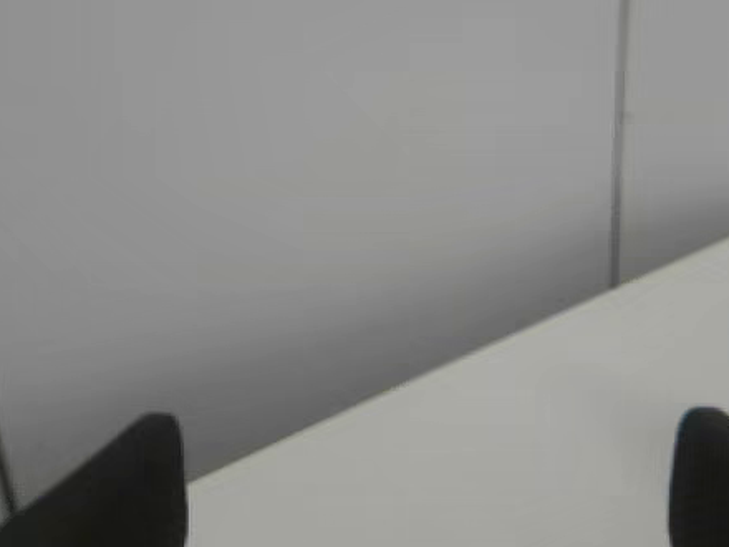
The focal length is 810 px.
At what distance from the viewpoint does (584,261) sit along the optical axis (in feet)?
1.76

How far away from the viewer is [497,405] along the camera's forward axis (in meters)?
0.38

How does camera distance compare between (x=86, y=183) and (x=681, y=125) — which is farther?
(x=681, y=125)

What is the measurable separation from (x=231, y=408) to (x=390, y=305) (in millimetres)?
105

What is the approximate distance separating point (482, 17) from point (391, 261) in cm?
14.4

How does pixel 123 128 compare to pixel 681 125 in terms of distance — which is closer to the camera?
pixel 123 128

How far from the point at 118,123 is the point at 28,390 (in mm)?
129

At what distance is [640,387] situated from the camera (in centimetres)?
37.8

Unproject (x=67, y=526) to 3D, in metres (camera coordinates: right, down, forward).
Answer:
(-0.032, 0.027, 0.092)

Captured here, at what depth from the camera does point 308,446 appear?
367 millimetres

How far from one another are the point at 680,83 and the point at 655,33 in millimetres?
44

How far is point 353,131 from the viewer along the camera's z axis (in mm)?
424

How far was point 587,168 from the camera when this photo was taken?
512 millimetres

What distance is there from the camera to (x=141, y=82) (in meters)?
0.37

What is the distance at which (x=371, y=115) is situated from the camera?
42.5 centimetres

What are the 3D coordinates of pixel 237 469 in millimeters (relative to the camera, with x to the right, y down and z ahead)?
(-54, 84, 359)

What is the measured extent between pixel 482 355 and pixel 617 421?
83mm

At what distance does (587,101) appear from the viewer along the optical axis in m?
0.49

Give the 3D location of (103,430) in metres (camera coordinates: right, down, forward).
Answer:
(-0.126, 0.075, 0.409)

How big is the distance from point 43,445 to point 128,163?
13.8cm
